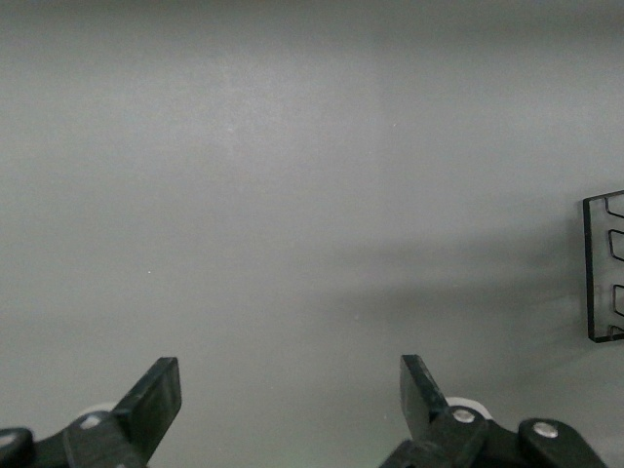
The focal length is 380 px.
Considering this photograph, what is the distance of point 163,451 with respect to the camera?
63.5 cm

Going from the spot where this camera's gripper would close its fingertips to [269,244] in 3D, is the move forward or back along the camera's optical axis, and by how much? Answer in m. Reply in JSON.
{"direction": "forward", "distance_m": 0.401}

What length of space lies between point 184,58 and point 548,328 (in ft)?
2.199

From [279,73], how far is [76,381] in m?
0.581

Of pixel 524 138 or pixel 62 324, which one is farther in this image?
pixel 62 324

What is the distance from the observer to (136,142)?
54.1 centimetres

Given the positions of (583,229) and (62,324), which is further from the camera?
(62,324)

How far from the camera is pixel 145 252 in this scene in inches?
22.50

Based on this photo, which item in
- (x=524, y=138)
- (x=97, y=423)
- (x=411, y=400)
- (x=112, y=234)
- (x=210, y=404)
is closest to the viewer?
(x=97, y=423)

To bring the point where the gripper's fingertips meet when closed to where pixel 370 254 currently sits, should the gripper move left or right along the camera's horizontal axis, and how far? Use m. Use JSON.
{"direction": "right", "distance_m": 0.094}

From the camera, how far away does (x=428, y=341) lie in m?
0.590

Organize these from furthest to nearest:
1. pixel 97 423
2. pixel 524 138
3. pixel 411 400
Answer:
1. pixel 524 138
2. pixel 411 400
3. pixel 97 423

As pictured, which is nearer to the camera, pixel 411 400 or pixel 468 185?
pixel 411 400

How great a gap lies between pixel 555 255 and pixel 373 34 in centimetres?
41.5

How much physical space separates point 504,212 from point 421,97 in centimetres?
20.5

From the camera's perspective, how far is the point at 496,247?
0.560 metres

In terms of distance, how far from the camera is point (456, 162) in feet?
1.764

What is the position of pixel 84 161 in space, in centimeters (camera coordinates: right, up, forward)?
(-33.7, 11.2, 54.8)

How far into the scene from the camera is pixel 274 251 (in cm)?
56.7

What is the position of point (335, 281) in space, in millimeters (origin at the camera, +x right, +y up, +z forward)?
(32, -65, 574)

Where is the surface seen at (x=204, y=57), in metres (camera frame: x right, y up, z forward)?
(-0.153, 0.250, 0.518)

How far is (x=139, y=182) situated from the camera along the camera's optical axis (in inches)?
21.72

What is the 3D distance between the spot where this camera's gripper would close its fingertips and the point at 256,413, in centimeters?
51.5

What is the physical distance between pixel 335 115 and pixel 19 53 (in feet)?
1.464

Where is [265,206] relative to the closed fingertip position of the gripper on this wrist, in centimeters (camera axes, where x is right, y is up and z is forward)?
(-6.2, 10.9, 39.0)

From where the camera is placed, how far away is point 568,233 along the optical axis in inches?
21.80
